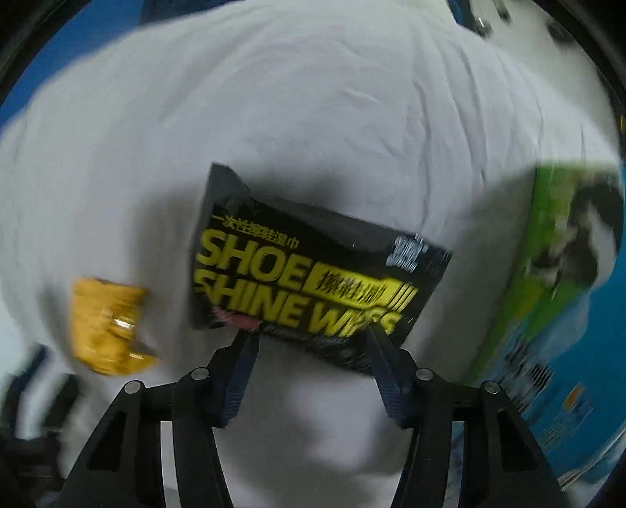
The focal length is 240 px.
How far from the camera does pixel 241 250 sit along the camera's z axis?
100mm

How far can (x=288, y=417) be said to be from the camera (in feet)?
0.547

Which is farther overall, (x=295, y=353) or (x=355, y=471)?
(x=355, y=471)

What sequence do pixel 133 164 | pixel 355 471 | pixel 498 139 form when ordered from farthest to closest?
pixel 355 471
pixel 133 164
pixel 498 139

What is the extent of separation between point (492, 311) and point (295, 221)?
0.418ft

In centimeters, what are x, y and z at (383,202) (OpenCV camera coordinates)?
(3.5, -3.0, 11.0)

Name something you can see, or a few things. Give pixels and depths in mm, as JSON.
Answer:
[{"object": "yellow packet", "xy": [108, 328], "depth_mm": 122}]

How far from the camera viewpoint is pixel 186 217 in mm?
125

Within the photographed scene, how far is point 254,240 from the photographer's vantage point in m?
0.098

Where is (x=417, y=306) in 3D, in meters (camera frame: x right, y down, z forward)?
(0.053, 0.020, 0.111)

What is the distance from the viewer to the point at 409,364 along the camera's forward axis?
0.267 ft

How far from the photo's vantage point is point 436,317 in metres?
0.124

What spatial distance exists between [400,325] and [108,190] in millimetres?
214

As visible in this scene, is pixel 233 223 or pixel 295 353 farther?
pixel 295 353

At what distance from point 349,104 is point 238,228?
0.079 metres

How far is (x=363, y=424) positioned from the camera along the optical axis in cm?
16.0

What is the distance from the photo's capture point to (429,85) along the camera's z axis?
0.085 m

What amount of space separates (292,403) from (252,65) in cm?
22.1
